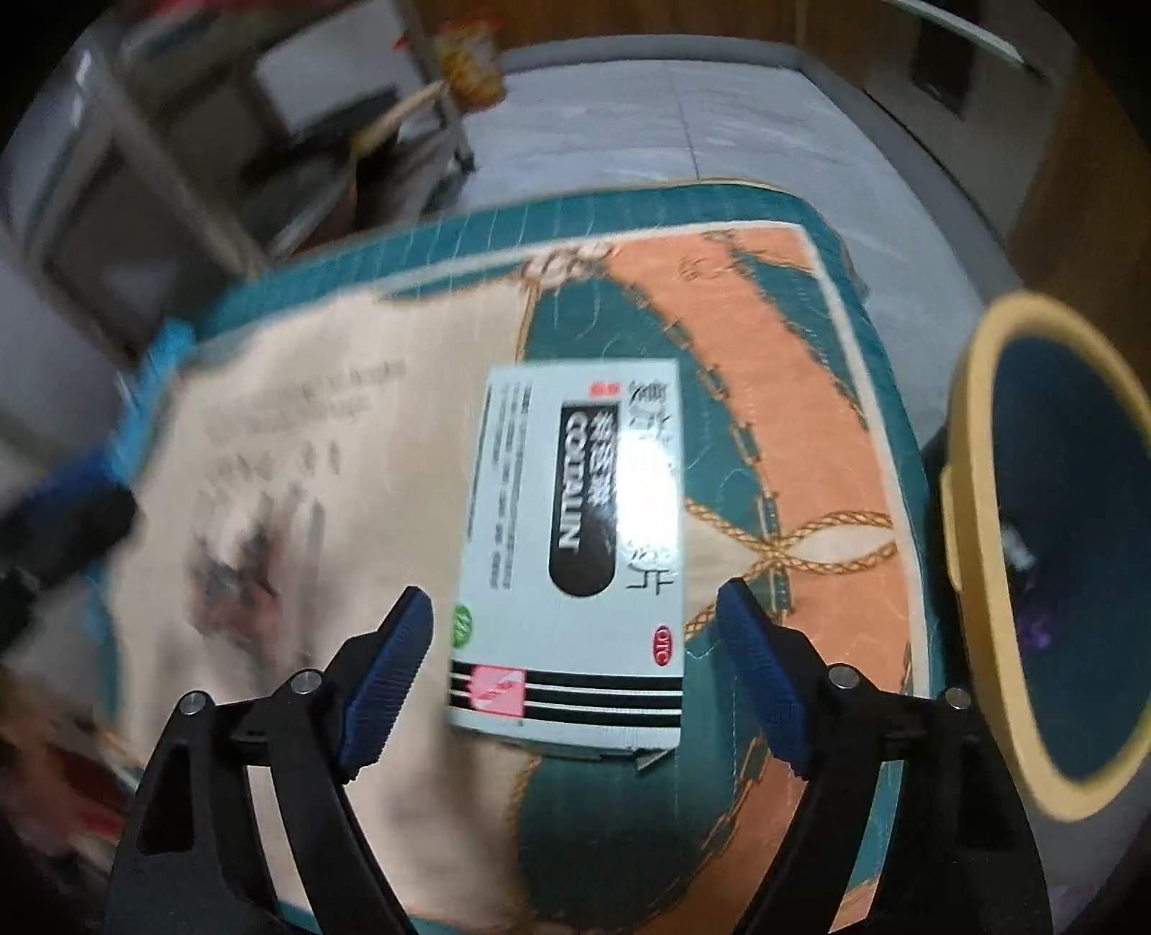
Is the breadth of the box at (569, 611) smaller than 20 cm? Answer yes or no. yes
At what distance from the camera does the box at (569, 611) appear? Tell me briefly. The depth of the box at (569, 611) is 5.4 in.
